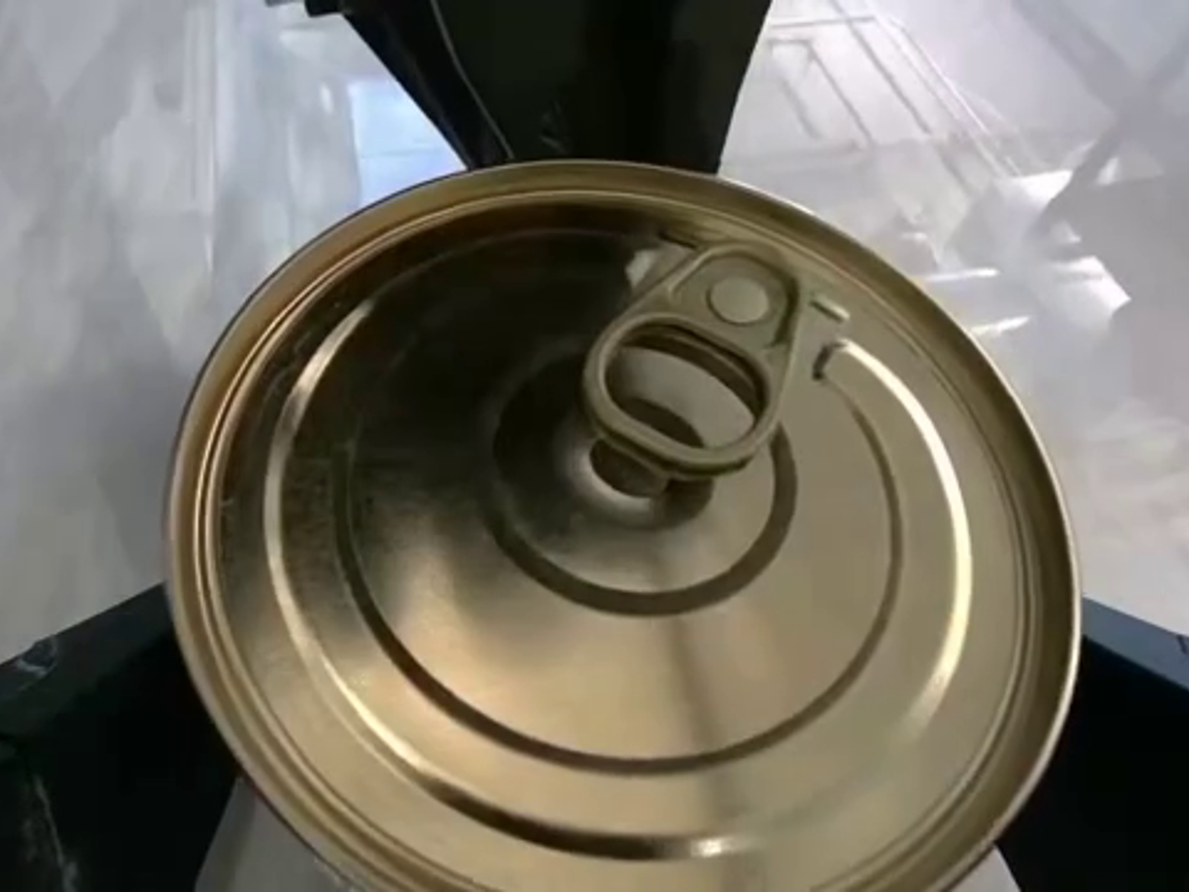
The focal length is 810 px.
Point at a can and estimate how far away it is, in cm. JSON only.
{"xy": [622, 578], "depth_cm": 7.1}
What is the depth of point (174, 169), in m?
0.167
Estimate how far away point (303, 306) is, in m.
0.073
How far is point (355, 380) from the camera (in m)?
0.074
